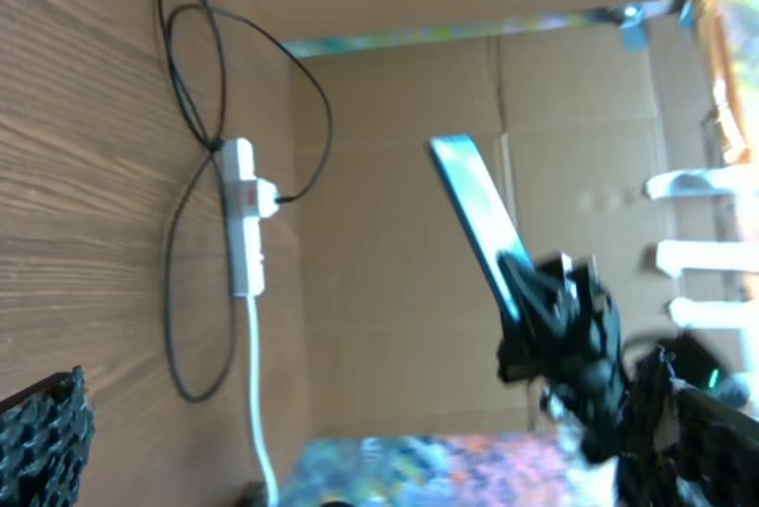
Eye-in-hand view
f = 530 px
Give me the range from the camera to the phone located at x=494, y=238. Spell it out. Four hundred thirty-two millimetres
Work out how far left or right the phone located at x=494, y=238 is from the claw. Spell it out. Right by one hundred twenty-one millimetres
